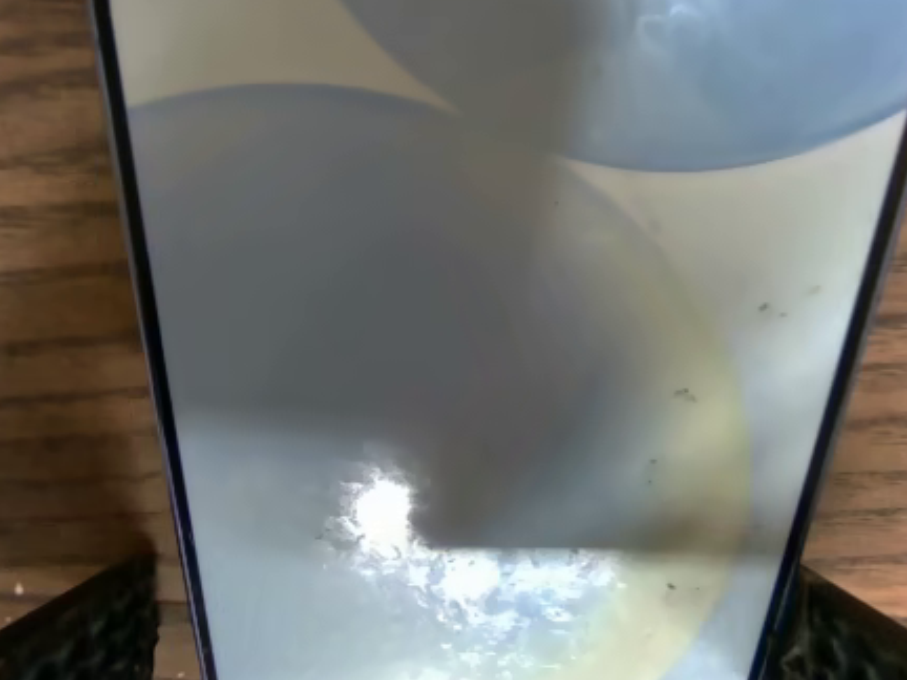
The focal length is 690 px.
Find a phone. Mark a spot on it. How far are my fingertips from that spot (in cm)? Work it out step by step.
Where the fingertips would meet: pixel (425, 604), depth ~ 9.5 cm
Phone: pixel (511, 202), depth ~ 7.1 cm
Forward = object depth - fingertip depth = 7.1 - 9.5 = -2.4 cm
Right of the fingertips ~ 0.9 cm
Down from the fingertips ~ -5.0 cm
Total distance = sqrt(forward**2 + right**2 + down**2) = sqrt((-2.4)**2 + 0.9**2 + (-5.0)**2) = 5.6 cm
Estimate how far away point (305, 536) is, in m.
0.088
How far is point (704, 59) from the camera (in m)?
0.066
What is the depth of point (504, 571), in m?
0.090
